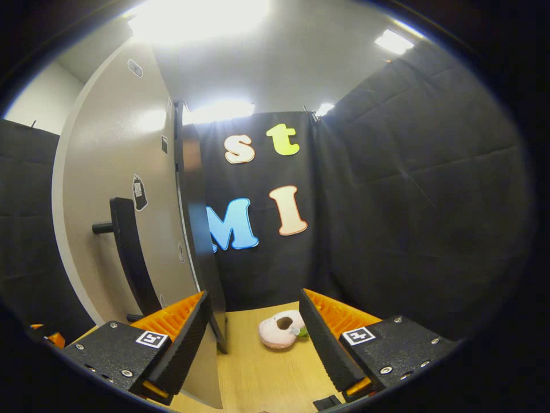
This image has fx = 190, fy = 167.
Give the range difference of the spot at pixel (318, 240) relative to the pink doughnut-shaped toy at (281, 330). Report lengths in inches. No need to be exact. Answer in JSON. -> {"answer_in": 17}
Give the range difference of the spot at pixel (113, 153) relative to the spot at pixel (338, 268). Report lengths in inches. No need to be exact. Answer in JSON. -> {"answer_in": -30}
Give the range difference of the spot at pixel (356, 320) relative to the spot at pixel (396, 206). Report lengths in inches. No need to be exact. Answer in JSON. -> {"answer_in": -20}
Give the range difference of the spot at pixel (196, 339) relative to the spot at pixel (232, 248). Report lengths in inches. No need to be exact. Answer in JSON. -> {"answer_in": -32}
